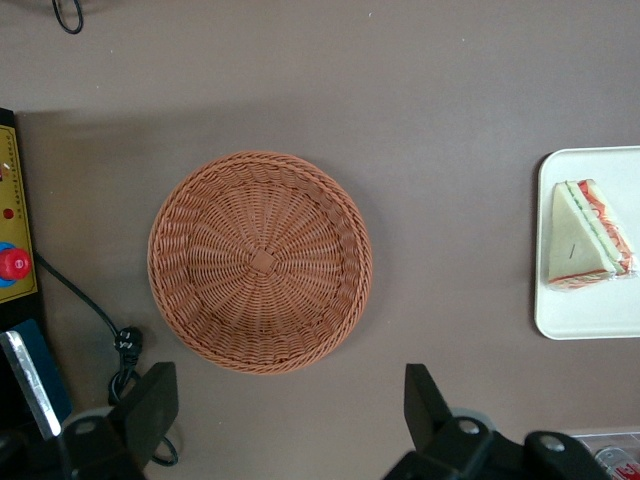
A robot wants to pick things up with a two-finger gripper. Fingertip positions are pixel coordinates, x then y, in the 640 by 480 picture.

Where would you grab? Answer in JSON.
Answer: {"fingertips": [[116, 361], [143, 369]]}

